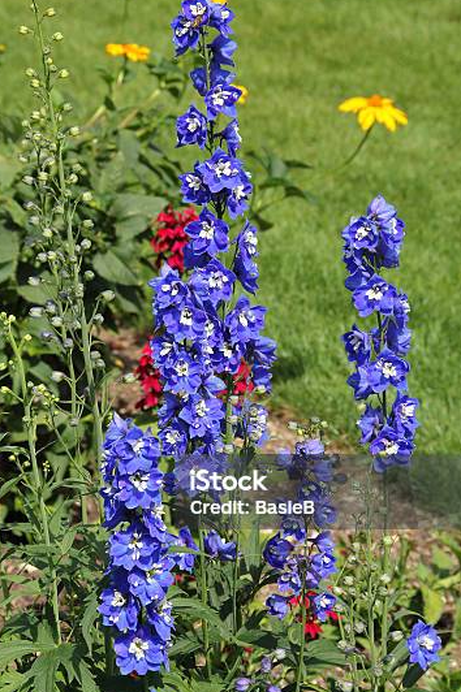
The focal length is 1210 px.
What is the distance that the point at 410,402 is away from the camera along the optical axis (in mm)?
2495

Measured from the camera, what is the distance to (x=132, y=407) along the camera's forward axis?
511cm

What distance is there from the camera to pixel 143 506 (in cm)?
220

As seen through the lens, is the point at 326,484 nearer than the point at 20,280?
Yes

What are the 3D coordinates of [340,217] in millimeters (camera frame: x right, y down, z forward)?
(654, -762, 7170)

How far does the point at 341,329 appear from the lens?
576 cm

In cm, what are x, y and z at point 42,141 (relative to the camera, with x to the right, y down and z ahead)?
(-42, -46, 271)

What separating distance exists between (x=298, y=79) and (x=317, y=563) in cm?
728

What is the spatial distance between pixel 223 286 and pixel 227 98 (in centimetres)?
44

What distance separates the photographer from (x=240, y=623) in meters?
2.94

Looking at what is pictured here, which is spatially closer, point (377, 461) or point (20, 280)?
point (377, 461)

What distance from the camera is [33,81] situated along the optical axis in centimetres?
265

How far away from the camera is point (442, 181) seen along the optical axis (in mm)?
7729

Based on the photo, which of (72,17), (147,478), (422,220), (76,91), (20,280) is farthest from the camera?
(72,17)

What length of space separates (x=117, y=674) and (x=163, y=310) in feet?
2.60

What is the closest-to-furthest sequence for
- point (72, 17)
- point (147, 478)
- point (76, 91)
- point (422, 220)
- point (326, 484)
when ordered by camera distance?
1. point (147, 478)
2. point (326, 484)
3. point (422, 220)
4. point (76, 91)
5. point (72, 17)

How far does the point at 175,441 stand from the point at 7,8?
378 inches

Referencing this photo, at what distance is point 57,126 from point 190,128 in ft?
0.97

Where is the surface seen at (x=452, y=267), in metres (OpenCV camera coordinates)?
(1.20, -0.43, 6.52)

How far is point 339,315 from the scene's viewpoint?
593 cm

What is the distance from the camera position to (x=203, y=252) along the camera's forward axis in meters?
2.66

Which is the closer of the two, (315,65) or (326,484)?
(326,484)

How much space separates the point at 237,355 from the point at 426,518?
6.84 feet
